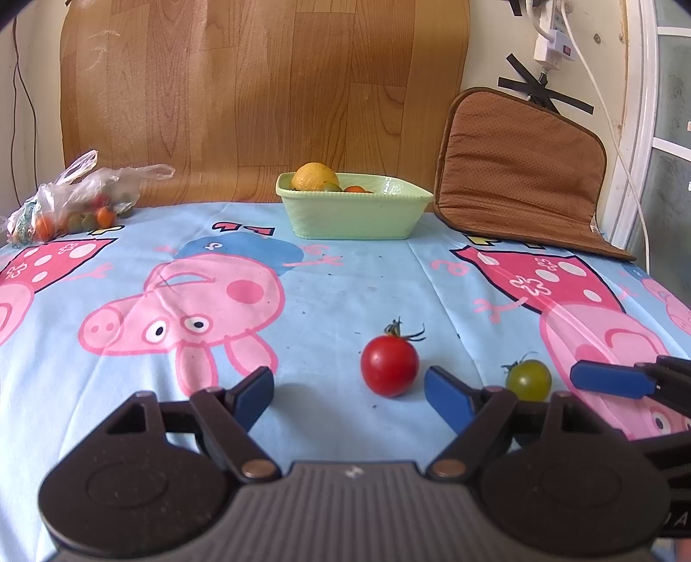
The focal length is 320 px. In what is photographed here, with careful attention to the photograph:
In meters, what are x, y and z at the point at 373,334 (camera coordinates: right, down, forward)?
(0.013, 0.023, 0.201)

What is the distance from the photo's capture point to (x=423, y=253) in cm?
32.0

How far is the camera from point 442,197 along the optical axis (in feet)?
1.644

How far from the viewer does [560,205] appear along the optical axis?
1.672 feet

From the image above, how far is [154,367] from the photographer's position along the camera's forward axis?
0.511 feet

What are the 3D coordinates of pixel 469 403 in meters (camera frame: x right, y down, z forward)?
(0.041, 0.038, 0.105)

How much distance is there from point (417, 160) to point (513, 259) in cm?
25.3

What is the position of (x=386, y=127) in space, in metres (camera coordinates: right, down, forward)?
(0.052, -0.269, 0.460)

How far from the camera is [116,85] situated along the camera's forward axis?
35.5cm

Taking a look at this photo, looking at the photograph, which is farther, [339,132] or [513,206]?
[513,206]

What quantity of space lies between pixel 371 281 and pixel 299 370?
113 millimetres

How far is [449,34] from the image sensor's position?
349 millimetres

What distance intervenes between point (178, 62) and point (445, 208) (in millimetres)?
513

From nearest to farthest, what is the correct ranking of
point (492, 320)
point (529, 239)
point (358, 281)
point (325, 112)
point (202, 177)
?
point (492, 320) → point (358, 281) → point (529, 239) → point (325, 112) → point (202, 177)

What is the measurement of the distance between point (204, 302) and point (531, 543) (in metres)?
0.229

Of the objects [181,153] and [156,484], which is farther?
[181,153]

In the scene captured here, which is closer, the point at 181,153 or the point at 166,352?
the point at 166,352

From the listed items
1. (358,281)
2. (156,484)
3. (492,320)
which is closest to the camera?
(156,484)

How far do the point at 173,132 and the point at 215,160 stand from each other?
0.316 ft

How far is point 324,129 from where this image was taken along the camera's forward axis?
0.455m

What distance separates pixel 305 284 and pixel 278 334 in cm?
6.4

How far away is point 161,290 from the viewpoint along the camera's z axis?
0.727 ft

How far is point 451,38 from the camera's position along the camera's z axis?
35.3 cm
